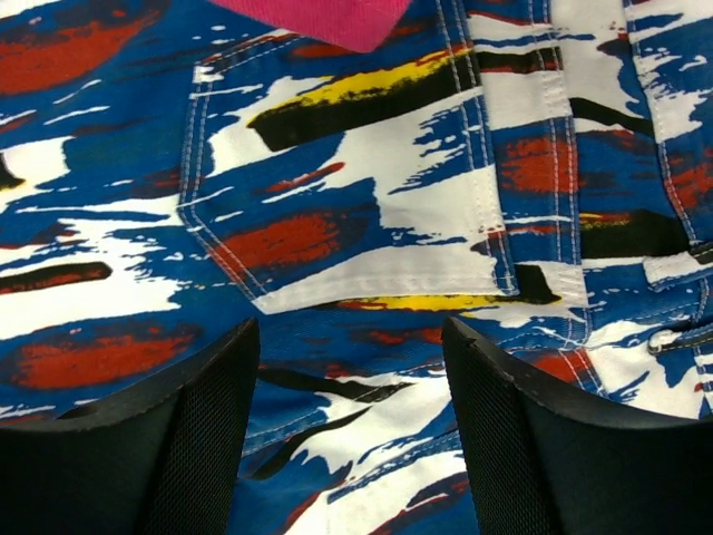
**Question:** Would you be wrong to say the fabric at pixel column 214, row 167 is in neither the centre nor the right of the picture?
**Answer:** no

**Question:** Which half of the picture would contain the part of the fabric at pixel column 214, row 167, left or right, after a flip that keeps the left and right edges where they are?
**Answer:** left

